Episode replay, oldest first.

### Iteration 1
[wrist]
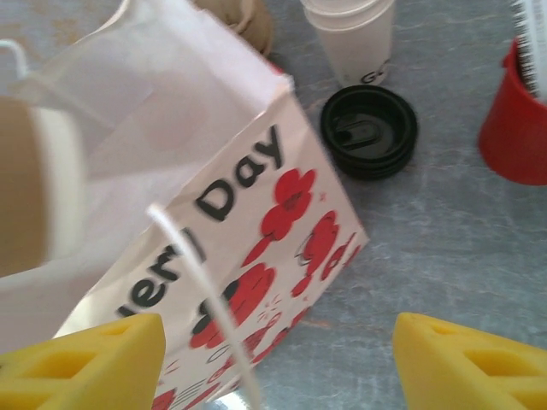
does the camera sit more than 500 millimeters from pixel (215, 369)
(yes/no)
no

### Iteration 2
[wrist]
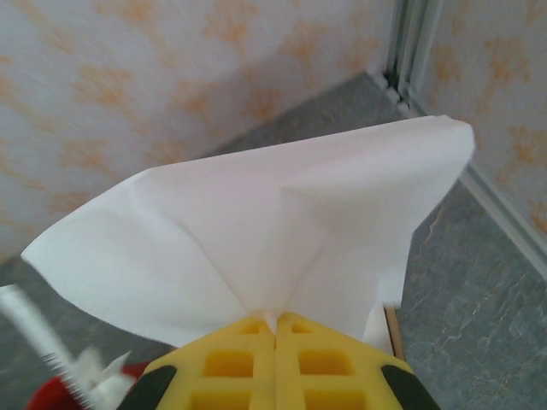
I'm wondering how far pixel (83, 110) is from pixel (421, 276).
393 millimeters
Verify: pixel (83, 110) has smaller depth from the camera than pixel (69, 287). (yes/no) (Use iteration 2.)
no

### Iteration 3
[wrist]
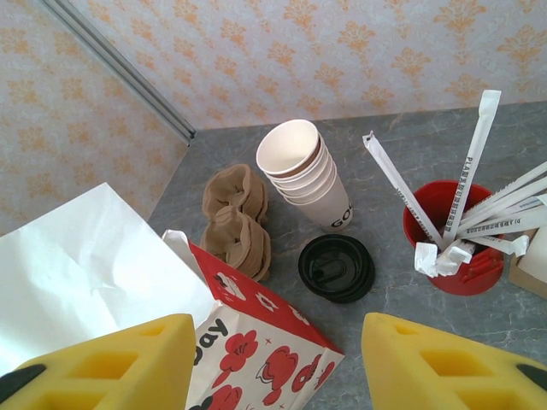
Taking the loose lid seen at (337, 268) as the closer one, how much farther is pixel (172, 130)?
495 millimeters
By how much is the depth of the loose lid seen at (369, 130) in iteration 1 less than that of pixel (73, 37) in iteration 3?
393 millimeters

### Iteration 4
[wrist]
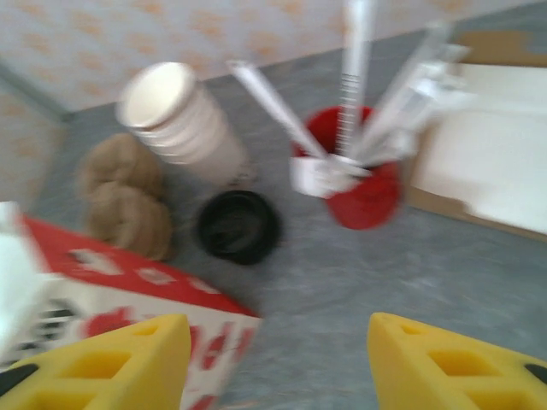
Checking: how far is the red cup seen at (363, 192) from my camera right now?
304 millimeters
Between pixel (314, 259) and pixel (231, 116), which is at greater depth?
pixel (231, 116)
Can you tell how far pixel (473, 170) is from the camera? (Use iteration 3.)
338 millimeters
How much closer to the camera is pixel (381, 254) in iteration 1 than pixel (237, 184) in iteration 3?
283 millimeters
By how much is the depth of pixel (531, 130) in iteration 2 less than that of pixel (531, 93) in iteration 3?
145 millimeters
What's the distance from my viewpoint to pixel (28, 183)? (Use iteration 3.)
684 millimeters
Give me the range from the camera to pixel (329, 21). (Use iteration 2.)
378 millimeters
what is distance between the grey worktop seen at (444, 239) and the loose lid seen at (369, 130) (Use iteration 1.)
128 millimeters
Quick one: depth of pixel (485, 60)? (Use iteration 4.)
406 millimeters
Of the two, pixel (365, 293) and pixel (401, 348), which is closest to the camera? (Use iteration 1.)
pixel (401, 348)
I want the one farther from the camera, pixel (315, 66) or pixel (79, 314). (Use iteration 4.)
pixel (315, 66)
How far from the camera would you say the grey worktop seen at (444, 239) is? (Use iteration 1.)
319 millimeters
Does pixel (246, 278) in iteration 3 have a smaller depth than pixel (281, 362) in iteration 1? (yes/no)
no
